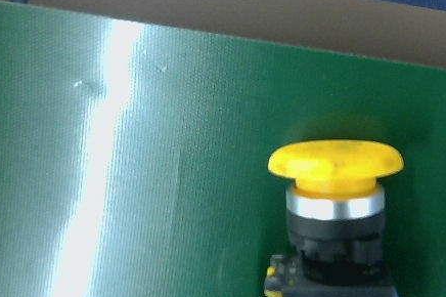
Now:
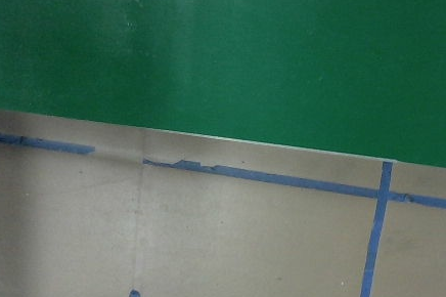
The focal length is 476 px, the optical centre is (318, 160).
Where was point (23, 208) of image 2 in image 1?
out of view
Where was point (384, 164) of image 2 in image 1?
out of view
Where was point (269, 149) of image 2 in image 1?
out of view
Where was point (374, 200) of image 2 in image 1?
out of view
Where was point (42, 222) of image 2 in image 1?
out of view
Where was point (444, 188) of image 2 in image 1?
out of view
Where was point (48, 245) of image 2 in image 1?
out of view
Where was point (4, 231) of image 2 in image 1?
out of view
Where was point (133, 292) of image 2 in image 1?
out of view
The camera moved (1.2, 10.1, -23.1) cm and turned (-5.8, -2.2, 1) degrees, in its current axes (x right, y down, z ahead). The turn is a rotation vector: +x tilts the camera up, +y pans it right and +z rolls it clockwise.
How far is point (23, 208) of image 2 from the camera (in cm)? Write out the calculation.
Same point in image 1: out of view, so can't triangulate
Depth by eye ≈ 50.8 cm
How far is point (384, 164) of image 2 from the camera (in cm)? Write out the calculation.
Same point in image 1: out of view, so can't triangulate
Depth by eye ≈ 48.0 cm
